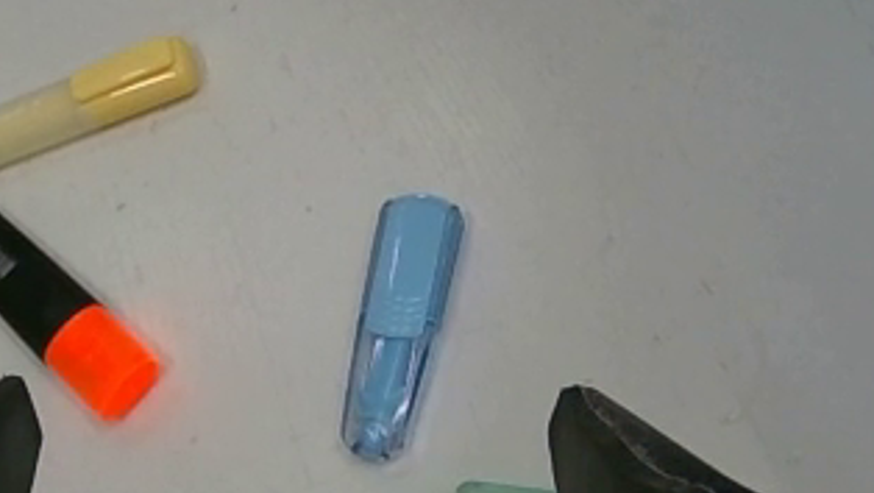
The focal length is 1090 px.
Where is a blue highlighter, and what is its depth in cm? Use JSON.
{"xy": [421, 232], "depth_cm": 34.4}
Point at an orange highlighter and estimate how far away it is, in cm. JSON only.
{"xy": [48, 310], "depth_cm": 36.8}
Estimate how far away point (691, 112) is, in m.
0.35
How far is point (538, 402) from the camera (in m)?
0.33
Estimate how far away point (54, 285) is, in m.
0.37
